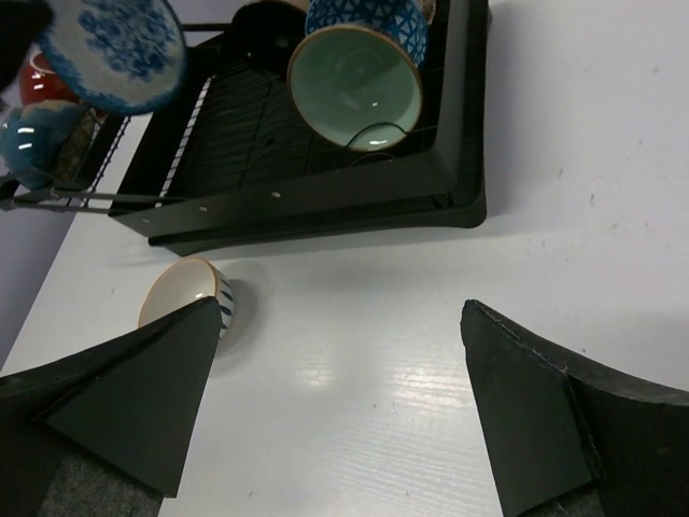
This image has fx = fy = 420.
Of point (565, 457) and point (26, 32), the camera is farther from point (26, 32).
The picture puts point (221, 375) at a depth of 17 inches.
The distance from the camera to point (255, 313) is 18 inches.
